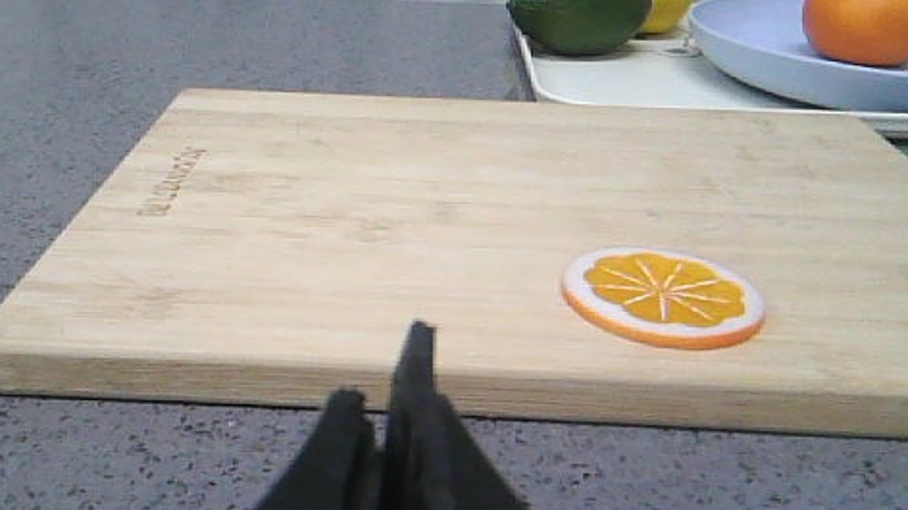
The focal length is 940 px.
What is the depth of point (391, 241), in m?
0.32
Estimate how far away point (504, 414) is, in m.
0.26
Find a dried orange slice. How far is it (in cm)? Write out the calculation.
Pixel: (651, 297)
Endpoints: (561, 286), (764, 310)
Span in the image = sqrt((764 - 561)^2 + (310 - 286)^2) = 204 px
Actual span ≈ 5.8 cm
Distance from the camera = focal length * actual span / span in the image = 940 * 5.8 / 204 = 26.7 cm
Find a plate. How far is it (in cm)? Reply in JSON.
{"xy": [756, 52], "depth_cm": 50.4}
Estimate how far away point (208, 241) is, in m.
0.31
